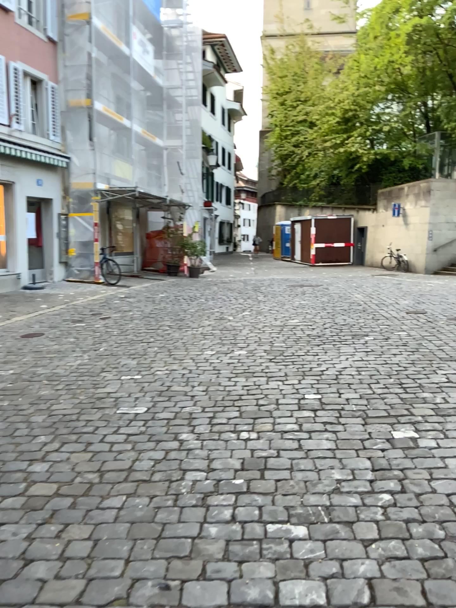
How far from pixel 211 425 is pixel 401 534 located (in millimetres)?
1578

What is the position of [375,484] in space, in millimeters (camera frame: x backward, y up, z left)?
(-2576, -934, -749)

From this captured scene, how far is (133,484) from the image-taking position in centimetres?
270

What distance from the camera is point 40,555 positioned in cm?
215

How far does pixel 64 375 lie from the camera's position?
4816 millimetres

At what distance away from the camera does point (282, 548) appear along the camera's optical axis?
2.10 metres

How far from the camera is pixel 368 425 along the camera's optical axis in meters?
3.33

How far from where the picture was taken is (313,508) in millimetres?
2389

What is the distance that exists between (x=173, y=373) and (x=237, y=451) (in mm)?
1882

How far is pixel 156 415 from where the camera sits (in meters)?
3.70

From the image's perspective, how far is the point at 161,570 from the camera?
2004 millimetres

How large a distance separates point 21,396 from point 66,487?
1781 millimetres

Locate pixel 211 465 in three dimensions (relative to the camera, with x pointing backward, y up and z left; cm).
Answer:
(-287, -93, 10)

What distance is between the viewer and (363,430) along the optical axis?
3.26 metres

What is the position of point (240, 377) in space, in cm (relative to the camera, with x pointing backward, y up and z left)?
(-459, -69, -10)

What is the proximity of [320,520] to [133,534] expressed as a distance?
0.85m

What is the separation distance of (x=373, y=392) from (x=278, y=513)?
189 centimetres
